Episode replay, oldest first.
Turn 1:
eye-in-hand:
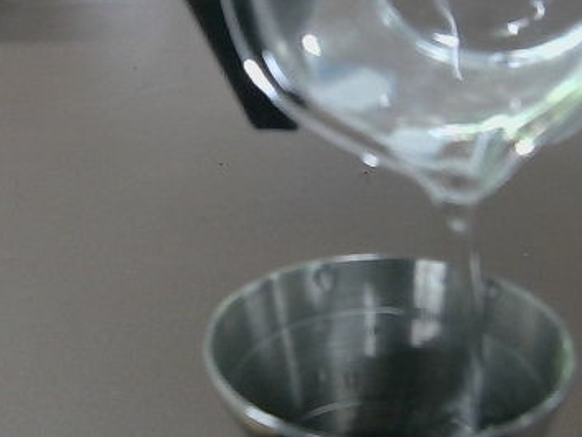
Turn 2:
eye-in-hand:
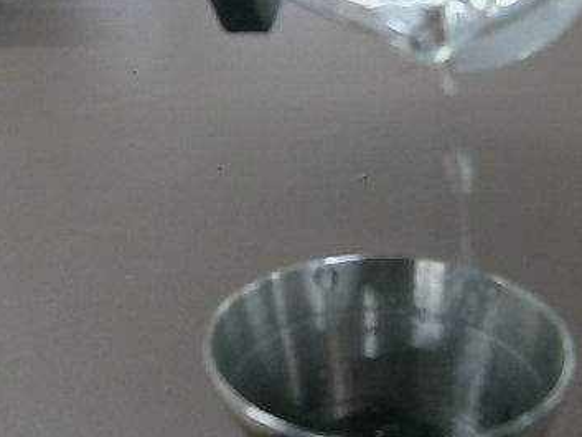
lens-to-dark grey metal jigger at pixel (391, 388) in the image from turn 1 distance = 12.6 centimetres
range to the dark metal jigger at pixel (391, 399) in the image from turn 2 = 12.4 centimetres
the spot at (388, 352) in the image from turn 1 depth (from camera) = 12.6 centimetres
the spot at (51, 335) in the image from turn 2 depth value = 40.0 centimetres
